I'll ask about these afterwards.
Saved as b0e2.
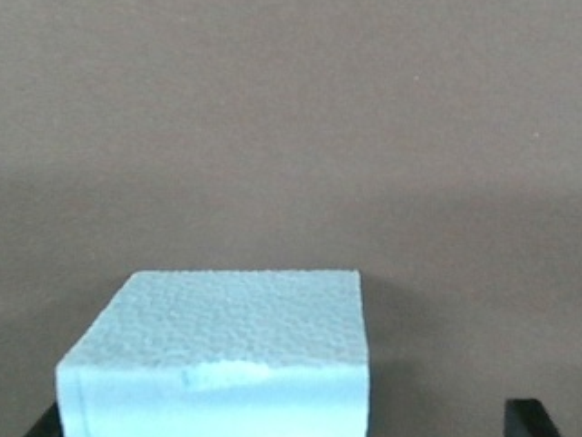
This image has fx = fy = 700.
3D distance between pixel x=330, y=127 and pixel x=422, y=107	0.024 meters
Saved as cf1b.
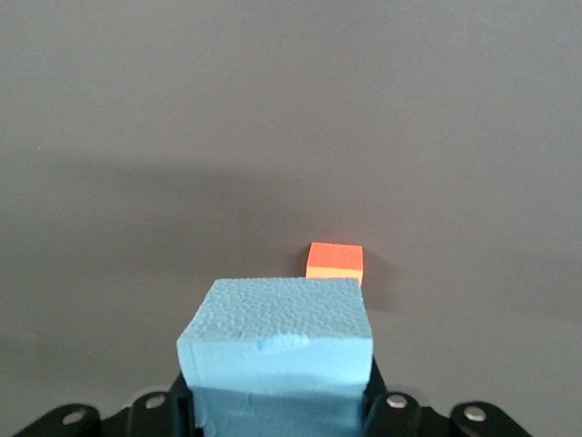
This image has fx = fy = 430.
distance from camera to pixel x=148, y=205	0.516 meters
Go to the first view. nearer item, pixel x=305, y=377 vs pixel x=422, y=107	pixel x=305, y=377
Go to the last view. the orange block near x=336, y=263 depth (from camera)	0.466 meters
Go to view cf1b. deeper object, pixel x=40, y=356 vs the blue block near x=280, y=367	pixel x=40, y=356
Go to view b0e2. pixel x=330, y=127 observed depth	0.174 meters
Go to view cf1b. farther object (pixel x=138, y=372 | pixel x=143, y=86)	pixel x=138, y=372
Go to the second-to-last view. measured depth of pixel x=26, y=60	0.171 meters
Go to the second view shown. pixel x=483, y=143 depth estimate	0.441 meters
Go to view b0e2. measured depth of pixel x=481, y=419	0.193 meters
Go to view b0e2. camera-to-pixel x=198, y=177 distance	0.178 meters
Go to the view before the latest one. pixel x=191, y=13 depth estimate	0.168 meters
